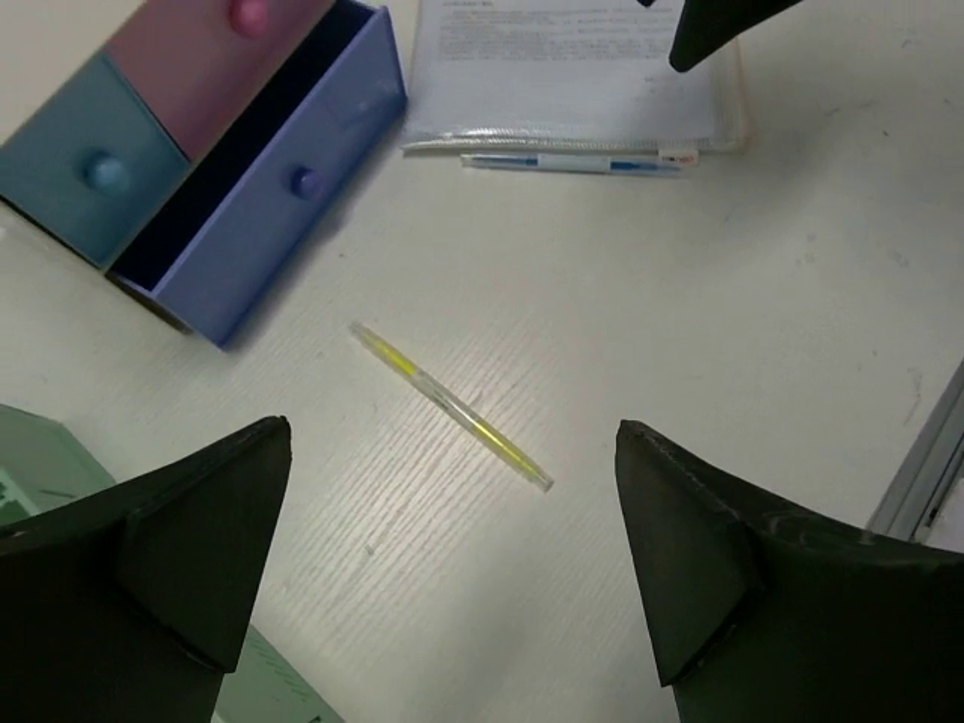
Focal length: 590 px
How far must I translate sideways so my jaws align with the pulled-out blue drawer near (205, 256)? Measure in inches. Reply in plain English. Measured sideways from the fingers, the position of the pulled-out blue drawer near (205, 256) is 5.5 inches left.
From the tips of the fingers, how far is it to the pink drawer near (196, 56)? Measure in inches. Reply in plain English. From the end effector fingertips to the pink drawer near (196, 56) it is 10.3 inches.
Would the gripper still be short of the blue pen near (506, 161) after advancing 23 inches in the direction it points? No
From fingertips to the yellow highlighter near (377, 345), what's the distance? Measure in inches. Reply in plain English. From the fingertips, the distance to the yellow highlighter comes to 8.8 inches.
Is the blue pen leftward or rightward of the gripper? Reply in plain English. Horizontally, the blue pen is offset from the gripper to the right.
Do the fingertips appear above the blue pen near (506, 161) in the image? No.
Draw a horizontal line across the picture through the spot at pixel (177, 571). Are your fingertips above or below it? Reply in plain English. In the picture, the fingertips are above the spot at pixel (177, 571).
